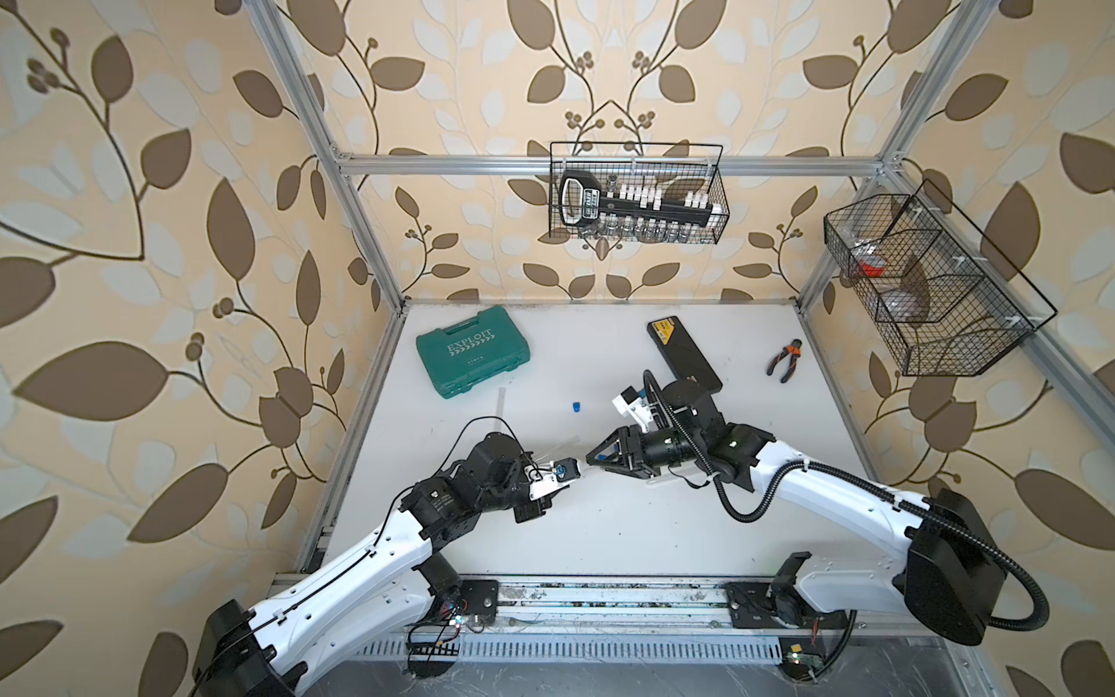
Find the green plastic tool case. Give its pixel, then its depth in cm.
(458, 356), 104.8 cm
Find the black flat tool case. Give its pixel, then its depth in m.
(676, 347), 1.107 m
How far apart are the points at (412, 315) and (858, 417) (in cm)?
119.6
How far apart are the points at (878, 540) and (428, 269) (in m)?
1.111
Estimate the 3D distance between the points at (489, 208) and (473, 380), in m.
0.416
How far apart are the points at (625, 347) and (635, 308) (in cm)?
16.2
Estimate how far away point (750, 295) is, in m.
1.252
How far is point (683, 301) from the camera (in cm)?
126.0
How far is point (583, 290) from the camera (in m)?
1.241
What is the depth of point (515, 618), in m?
0.743
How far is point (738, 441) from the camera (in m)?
0.597
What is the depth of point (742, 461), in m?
0.570
